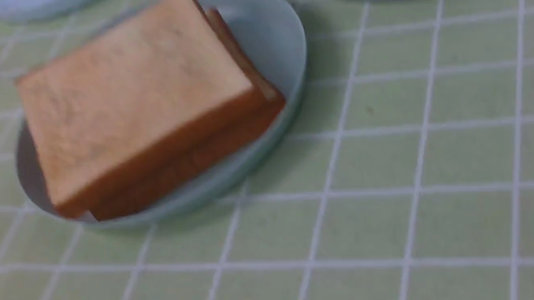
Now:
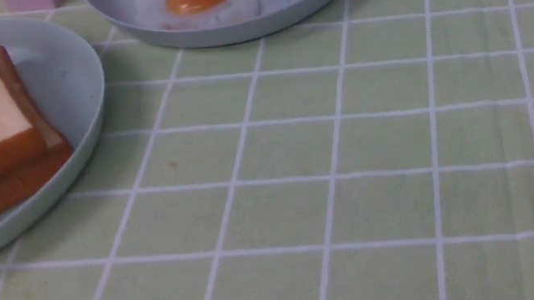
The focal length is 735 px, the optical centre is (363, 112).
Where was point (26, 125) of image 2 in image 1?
[247, 83]
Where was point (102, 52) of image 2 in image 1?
[299, 8]
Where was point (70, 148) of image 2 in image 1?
[283, 99]
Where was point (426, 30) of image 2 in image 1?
out of view
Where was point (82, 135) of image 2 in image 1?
[291, 87]
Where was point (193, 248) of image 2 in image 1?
[394, 186]
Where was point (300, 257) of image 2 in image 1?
[492, 194]
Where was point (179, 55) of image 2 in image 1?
[366, 7]
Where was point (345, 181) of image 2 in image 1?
[530, 124]
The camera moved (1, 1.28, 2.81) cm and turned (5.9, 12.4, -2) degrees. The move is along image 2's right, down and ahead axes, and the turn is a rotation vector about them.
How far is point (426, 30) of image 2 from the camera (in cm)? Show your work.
Same point in image 1: out of view, so can't triangulate
Depth ~ 40.6 cm
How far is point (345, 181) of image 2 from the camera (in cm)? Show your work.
Same point in image 1: (530, 124)
Lens distortion: small
With the camera's turn undone = (530, 124) rotated by (-5.9, -12.4, 2) degrees = (367, 202)
Shift in x = 367 - 345 = 22 px
Pixels from centre = 367 - 363 = 4 px
Depth = (focal length * move right - pixels from centre * move ahead) / shift = (735 * 1 - 4 * 2.81) / 22 = (735 - 11.24) / 22 = 723.76 / 22 = 32.9 cm
